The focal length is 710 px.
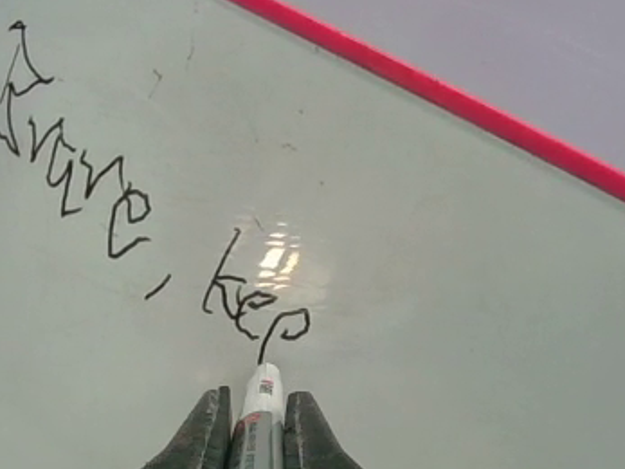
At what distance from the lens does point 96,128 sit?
23.1 centimetres

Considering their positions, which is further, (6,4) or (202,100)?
(6,4)

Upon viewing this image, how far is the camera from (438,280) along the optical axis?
0.197m

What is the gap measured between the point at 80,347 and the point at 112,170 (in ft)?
0.202

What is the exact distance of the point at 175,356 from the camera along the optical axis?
0.226 m

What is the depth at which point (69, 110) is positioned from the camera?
0.767 ft

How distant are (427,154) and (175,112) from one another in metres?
0.079

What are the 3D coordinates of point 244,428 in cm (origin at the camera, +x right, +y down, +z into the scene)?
(-1.3, 3.6, 12.7)

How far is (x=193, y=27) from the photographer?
0.713ft

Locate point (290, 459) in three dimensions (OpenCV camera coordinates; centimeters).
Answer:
(-0.3, 3.4, 10.3)

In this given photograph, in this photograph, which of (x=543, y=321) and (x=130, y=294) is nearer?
(x=543, y=321)

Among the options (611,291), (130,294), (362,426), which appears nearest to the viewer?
(611,291)

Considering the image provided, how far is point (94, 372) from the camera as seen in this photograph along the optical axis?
236 mm

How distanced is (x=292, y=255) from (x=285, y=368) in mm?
35

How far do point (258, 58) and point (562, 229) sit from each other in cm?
9.8

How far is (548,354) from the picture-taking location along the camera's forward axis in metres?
0.187

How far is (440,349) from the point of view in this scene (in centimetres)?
19.7

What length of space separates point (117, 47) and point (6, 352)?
0.114 m

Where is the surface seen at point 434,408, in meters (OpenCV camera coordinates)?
(0.035, 0.050, 0.198)

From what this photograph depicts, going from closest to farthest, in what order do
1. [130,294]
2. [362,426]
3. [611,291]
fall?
[611,291]
[362,426]
[130,294]

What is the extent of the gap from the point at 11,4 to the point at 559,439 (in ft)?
0.714

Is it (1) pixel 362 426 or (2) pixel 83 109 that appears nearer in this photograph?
(1) pixel 362 426

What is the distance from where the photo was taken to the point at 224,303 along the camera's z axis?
219 mm
